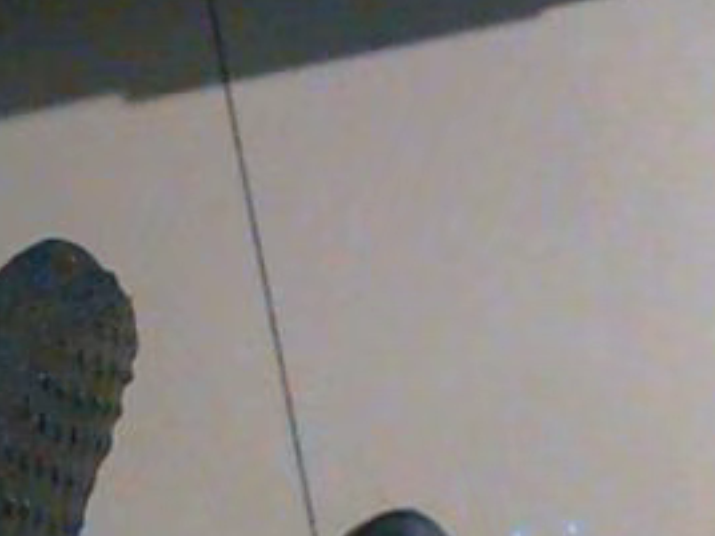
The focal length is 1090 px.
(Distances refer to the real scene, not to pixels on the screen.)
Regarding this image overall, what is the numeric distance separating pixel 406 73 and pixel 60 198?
0.24 metres

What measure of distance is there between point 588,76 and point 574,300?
0.14 meters

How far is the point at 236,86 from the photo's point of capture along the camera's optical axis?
702 millimetres

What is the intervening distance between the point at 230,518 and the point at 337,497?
0.216 ft

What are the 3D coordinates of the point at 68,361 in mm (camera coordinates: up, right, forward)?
(-7, -23, 86)

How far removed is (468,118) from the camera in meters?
0.69

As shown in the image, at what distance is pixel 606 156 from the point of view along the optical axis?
679 millimetres

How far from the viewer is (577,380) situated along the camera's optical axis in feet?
2.16

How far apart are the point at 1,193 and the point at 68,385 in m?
0.65

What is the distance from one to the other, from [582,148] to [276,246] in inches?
8.03

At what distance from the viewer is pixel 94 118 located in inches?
27.69

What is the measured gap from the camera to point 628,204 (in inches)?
26.52

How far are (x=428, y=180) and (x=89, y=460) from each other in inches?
23.61

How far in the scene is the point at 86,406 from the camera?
0.299ft

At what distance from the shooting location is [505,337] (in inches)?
26.25

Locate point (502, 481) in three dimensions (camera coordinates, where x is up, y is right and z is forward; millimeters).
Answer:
(-128, 89, 654)

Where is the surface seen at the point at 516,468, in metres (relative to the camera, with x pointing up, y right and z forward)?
(-0.120, 0.097, 0.654)

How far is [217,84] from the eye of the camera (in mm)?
702
